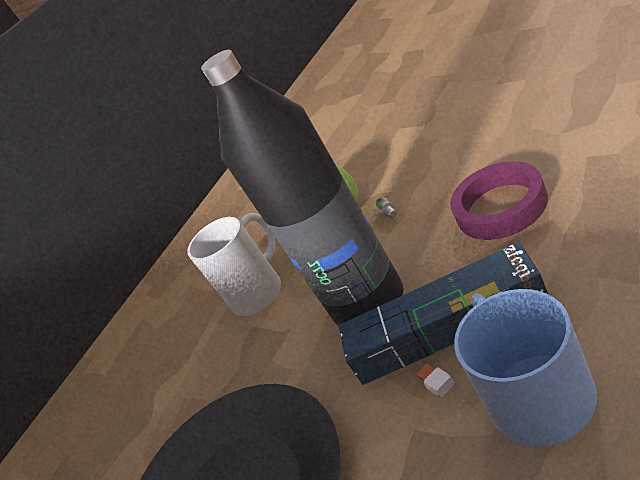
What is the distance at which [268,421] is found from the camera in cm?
66.6

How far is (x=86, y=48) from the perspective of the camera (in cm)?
107.1

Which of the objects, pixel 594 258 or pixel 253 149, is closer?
pixel 253 149

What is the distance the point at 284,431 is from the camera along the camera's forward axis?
649 millimetres

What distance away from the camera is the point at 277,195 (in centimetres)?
60.6

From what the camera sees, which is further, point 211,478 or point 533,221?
point 533,221

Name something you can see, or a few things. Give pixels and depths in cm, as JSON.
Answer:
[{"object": "box", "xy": [430, 314], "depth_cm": 62.5}, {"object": "plug", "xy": [385, 207], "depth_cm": 82.9}]

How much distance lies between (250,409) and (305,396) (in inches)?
2.70

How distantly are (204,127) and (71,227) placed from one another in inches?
13.29

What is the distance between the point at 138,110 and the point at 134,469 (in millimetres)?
644

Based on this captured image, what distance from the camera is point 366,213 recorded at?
863 mm

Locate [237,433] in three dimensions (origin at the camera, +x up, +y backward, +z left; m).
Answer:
(-0.195, -0.677, 0.083)

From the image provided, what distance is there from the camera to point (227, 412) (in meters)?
0.693

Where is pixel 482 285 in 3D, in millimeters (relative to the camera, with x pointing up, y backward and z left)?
(-42, -621, -150)

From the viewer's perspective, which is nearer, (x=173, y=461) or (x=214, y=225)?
(x=173, y=461)

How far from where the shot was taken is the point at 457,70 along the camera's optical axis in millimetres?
1027

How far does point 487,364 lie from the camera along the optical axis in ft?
1.862

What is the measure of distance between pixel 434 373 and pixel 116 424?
0.398 meters
